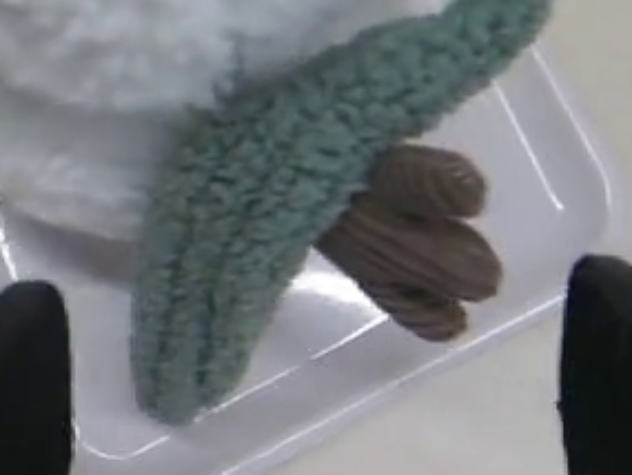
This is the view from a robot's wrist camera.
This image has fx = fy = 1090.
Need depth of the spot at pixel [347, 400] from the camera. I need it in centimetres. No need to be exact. 33 centimetres
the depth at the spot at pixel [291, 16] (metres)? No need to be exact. 0.16 metres
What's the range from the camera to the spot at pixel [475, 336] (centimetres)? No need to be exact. 34 centimetres
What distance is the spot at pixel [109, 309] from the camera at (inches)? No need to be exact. 13 inches
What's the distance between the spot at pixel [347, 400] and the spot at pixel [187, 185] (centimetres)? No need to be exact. 13 centimetres
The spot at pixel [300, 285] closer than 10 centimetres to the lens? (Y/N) N
